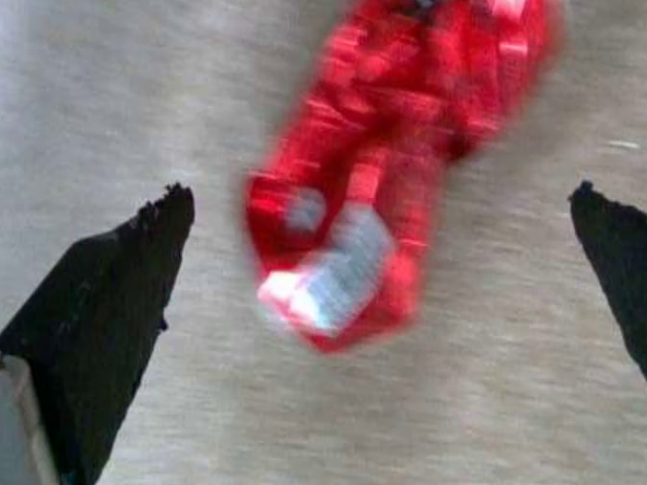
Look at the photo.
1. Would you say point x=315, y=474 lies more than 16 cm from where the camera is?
yes
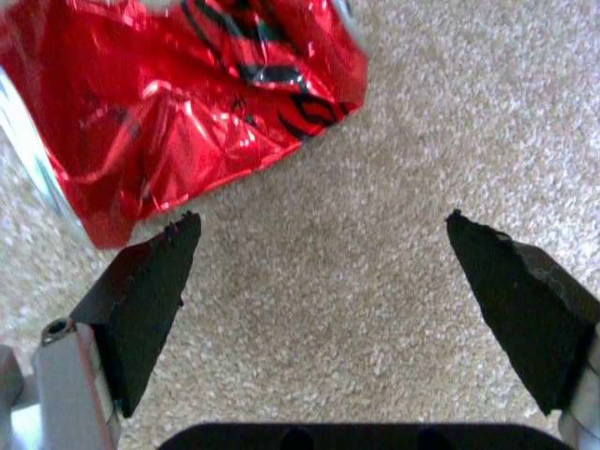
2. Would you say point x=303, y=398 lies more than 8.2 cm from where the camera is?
yes
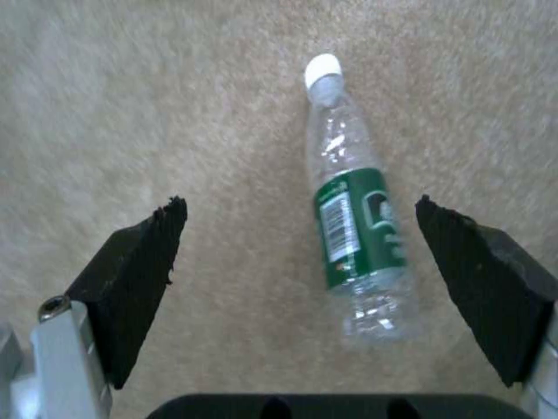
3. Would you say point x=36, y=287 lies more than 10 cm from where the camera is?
yes
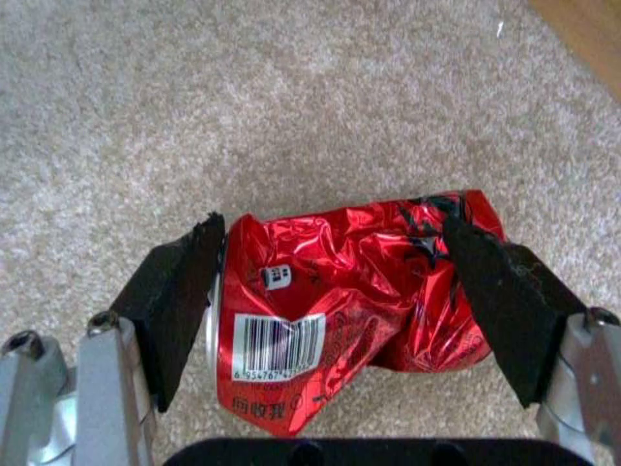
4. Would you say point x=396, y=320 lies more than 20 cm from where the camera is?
no
